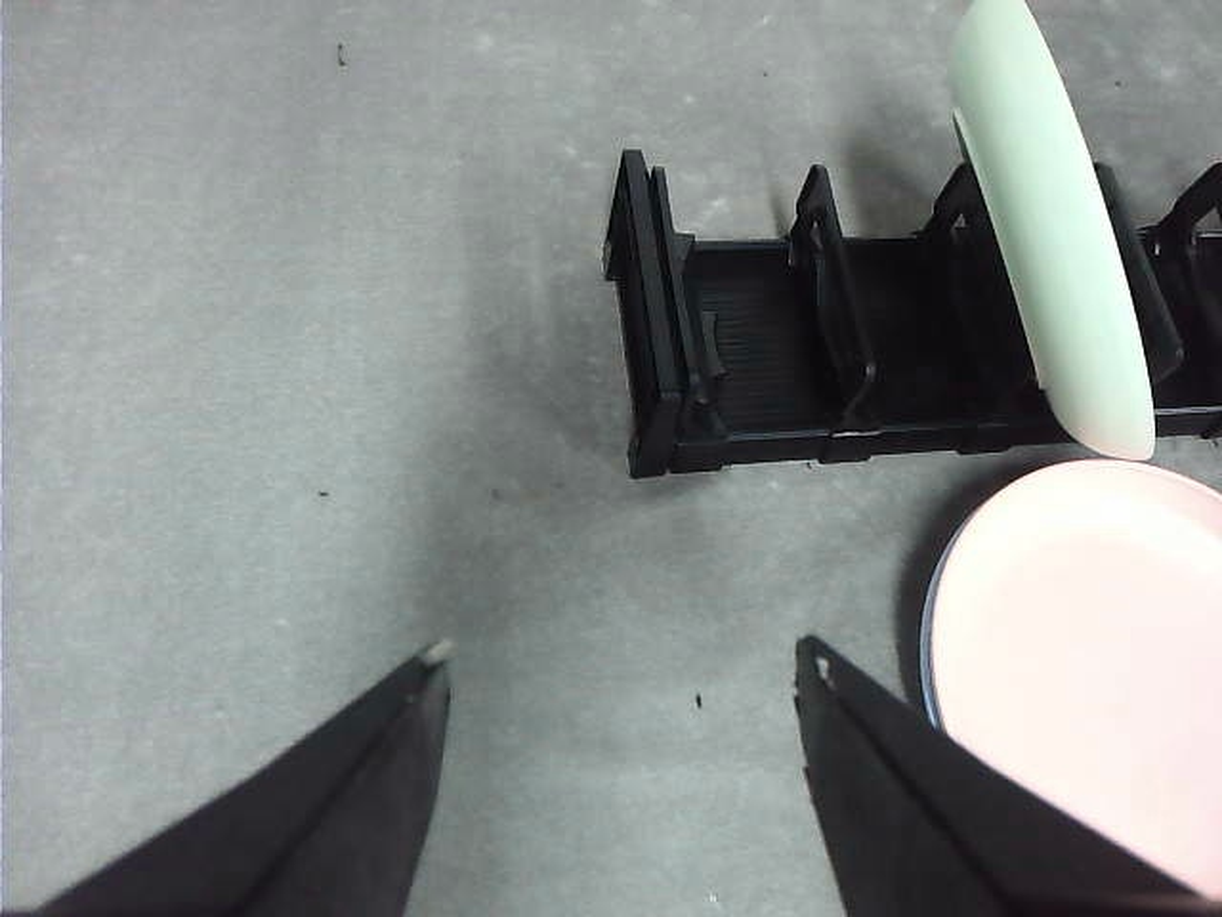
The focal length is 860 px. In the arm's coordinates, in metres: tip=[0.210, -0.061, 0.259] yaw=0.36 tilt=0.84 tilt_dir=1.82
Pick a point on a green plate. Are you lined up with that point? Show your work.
Green plate: at (1051, 230)
Where the gripper would land, going straight down: (557, 822)
Offset right in the picture: about 0.150 m
Offset up in the picture: about 0.169 m
Picture right, in the arm's axes = (cos(yaw), sin(yaw)) = (cos(0.36), sin(0.36)) = (0.936, 0.352)
Picture up, in the arm's axes = (-sin(yaw), cos(yaw)) = (-0.352, 0.936)
Move = offset right * picture right + offset up * picture up = 0.150 * (0.936, 0.352) + 0.169 * (-0.352, 0.936) = (0.081, 0.211) m
New position = tip + move = (0.210, -0.061) + (0.081, 0.211) = (0.291, 0.150) m
Distance to move = sqrt(0.081^2 + 0.211^2) = 0.226 m
Lined up (within 0.02 m)? 0.226 >= 0.02, so no
